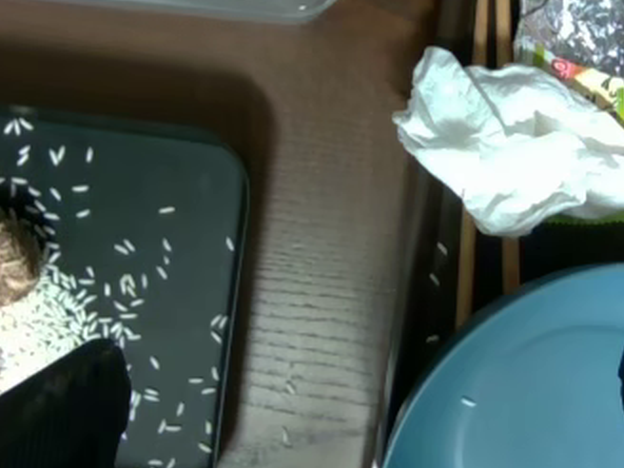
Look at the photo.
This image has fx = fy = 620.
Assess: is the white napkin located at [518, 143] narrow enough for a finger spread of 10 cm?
Yes.
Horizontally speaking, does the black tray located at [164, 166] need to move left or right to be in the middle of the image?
Right.
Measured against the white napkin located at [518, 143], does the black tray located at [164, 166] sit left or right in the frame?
Left.
